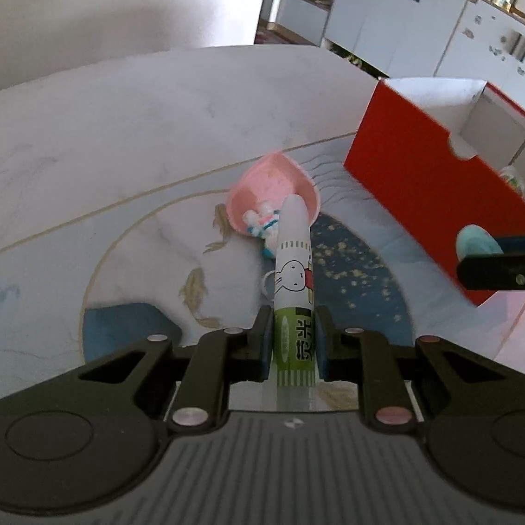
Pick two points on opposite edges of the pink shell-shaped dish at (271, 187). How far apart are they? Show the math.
True size ≈ 6.5 cm
Opposite edges: (227, 197), (314, 185)
Size in the image = √((314 - 227)² + (197 - 185)²) = 88 px
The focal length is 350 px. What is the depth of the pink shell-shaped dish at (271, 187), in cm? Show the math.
Distance from the camera = focal length × true size / size in the image = 350 × 6.5 / 88 = 25.9 cm
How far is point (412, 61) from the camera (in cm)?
191.4
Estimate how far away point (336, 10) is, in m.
2.174
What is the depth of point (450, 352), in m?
0.086
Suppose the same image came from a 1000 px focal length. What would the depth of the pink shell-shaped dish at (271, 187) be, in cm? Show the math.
Distance from the camera = focal length × true size / size in the image = 1000 × 6.5 / 88 = 73.9 cm
